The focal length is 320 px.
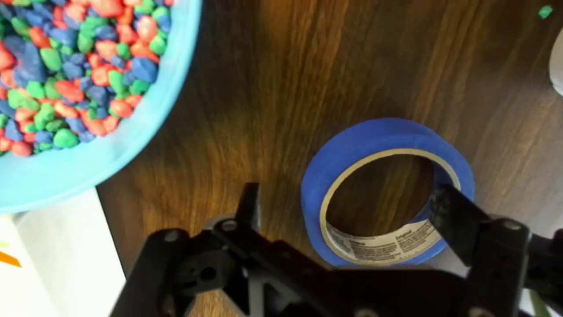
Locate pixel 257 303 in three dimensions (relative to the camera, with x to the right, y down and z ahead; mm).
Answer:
(-8, 44, 99)

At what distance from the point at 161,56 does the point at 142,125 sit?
0.085 feet

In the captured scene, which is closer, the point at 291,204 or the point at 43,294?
the point at 43,294

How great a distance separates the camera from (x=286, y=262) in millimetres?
88

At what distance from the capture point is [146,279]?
3.46 inches

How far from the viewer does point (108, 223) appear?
8.00 inches

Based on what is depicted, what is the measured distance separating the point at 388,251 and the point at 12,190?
0.20 metres

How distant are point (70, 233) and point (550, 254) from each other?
8.18 inches

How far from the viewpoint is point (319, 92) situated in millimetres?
176

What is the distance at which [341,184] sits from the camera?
8.00 inches

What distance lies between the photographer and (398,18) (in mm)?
161

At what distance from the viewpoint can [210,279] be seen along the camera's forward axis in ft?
0.38

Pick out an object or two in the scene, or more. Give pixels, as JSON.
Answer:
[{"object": "ring", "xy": [319, 185]}]

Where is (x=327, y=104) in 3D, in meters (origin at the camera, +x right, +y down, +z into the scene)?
(0.025, -0.031, 0.179)

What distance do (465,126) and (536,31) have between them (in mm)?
58

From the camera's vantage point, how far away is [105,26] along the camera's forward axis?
107 mm

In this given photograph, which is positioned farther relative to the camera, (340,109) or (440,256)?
(440,256)

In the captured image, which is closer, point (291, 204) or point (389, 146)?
point (389, 146)
